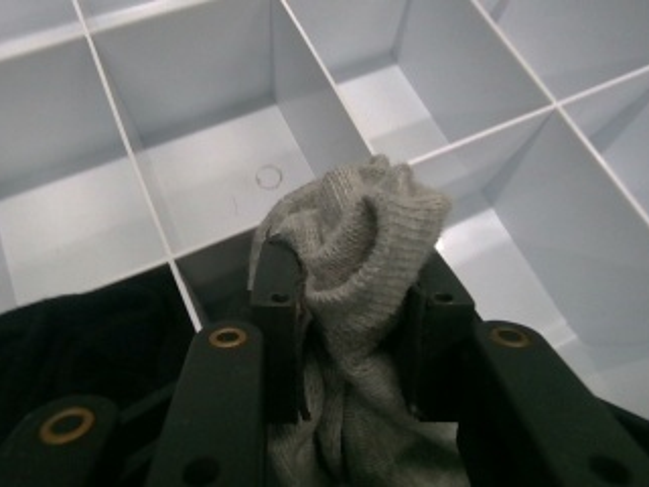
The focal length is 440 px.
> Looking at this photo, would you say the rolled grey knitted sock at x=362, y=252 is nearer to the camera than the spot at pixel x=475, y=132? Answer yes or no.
Yes
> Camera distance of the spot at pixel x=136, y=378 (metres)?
0.10 metres
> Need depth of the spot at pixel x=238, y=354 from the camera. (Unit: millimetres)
65 millimetres
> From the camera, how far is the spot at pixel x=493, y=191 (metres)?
0.18 metres
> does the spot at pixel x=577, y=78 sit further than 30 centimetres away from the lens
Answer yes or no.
No
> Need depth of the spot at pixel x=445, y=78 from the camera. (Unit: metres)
0.18 metres
